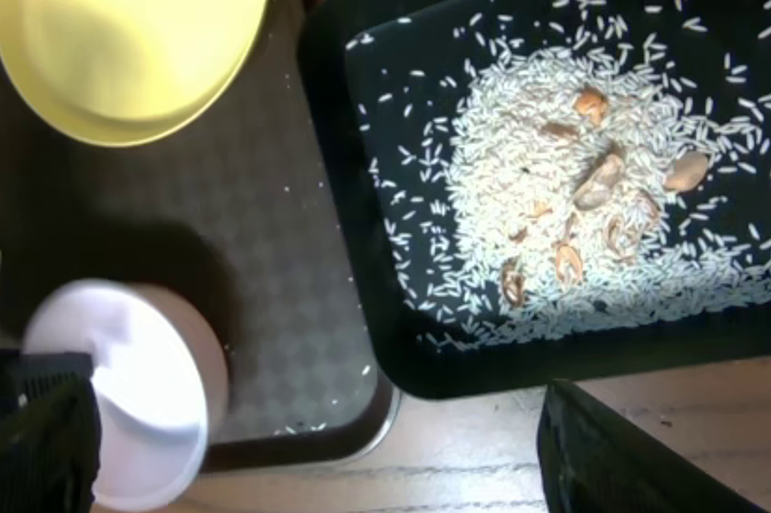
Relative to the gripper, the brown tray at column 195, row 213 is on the left.
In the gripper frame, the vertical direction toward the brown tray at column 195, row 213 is down.
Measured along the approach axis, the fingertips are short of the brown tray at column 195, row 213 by 9 in.
